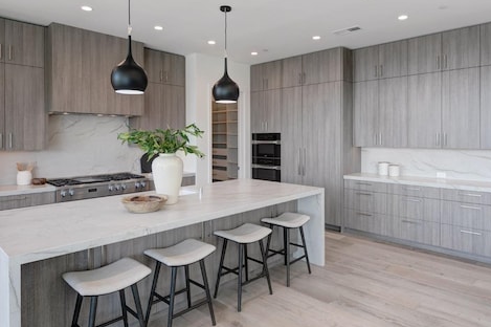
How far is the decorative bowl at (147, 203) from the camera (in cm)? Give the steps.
Edges: (121, 201), (166, 201)
Physical size ≈ 31.8 cm
Apparent size = 166 - 121 = 45 px
Focal length ≈ 360 px
Depth = focal length × physical size / apparent size = 360 × 31.8 / 45 = 254.4 cm
